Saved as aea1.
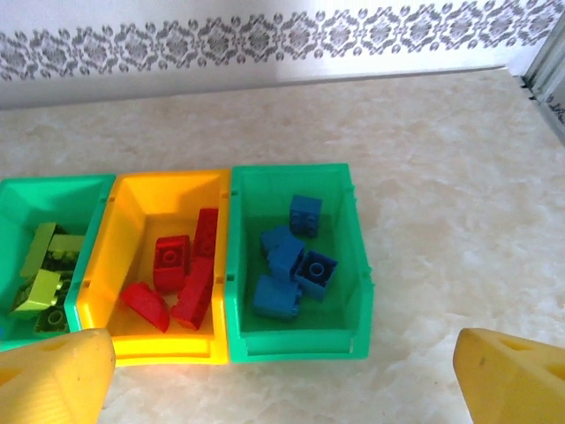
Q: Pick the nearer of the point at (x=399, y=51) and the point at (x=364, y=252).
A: the point at (x=364, y=252)
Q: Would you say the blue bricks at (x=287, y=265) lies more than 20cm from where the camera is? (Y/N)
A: Y
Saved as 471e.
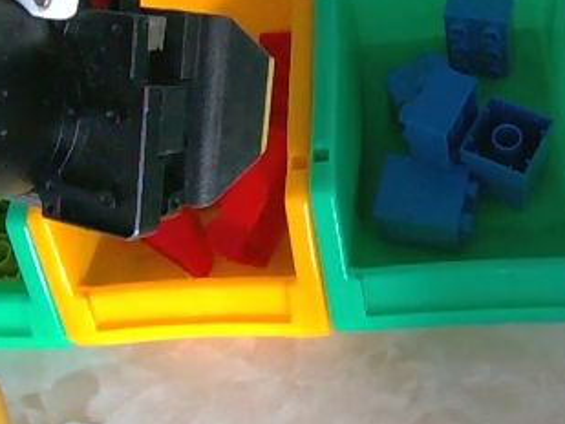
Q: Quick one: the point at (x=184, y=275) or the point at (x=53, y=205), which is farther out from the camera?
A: the point at (x=184, y=275)
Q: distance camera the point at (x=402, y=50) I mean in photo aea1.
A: approx. 53.1cm
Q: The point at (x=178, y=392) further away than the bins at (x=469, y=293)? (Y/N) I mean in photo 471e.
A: Y
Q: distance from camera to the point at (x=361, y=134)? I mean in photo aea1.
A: approx. 48.9cm
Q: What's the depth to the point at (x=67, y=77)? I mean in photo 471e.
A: approx. 19.4cm
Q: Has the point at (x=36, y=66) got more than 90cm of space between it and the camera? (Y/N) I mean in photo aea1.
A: N
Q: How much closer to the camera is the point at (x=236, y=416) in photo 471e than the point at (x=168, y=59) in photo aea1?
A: 17.9cm
